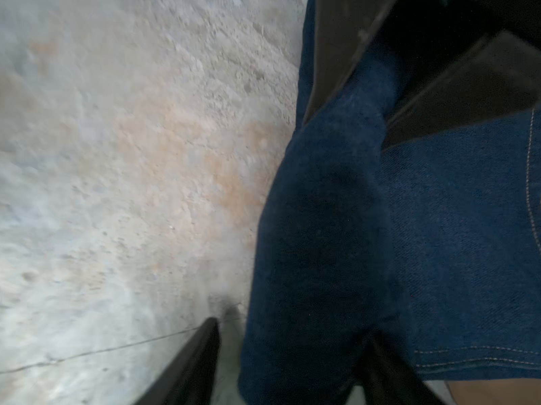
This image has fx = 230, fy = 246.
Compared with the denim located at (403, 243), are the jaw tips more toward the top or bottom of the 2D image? Bottom.
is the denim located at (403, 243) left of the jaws no
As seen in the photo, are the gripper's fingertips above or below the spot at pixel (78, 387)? Above.
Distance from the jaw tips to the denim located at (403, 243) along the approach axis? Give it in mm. Roughly 55 mm.
